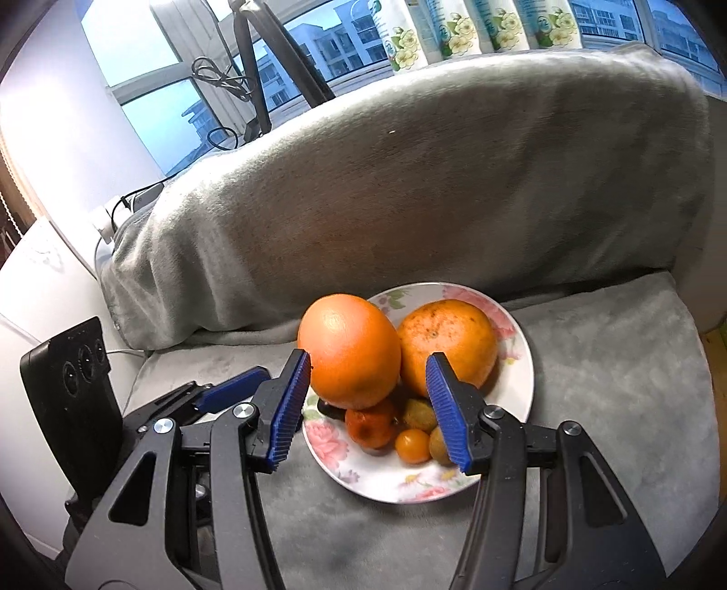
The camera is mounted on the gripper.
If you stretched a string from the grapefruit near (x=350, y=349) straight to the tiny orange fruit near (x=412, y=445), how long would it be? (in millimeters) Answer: 76 millimeters
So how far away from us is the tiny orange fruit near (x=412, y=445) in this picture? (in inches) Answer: 6.1 inches
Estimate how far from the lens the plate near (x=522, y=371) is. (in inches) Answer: 6.3 inches
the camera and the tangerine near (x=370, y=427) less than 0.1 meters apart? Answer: No
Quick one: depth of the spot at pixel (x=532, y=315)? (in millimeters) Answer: 207 millimeters
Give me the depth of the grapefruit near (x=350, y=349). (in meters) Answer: 0.150 meters
